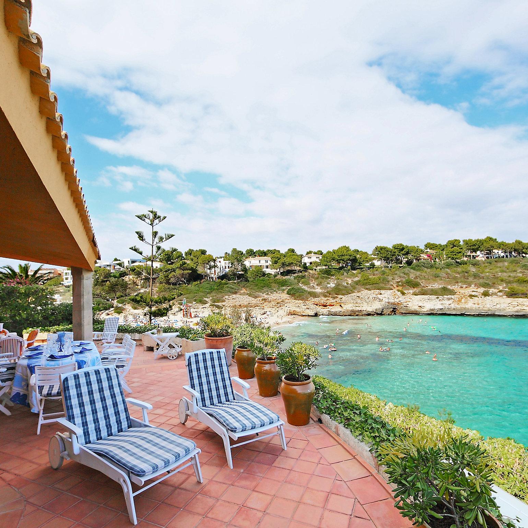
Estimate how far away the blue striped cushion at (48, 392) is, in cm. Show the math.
Edges: (38, 392), (61, 390)
True size ~ 30.5 cm
Size in the image = sqrt((61 - 38)**2 + (392 - 390)**2) = 23 px
Focal length ~ 320 px
Distance = focal length * true size / size in the image = 320 * 30.5 / 23 = 424.3 cm
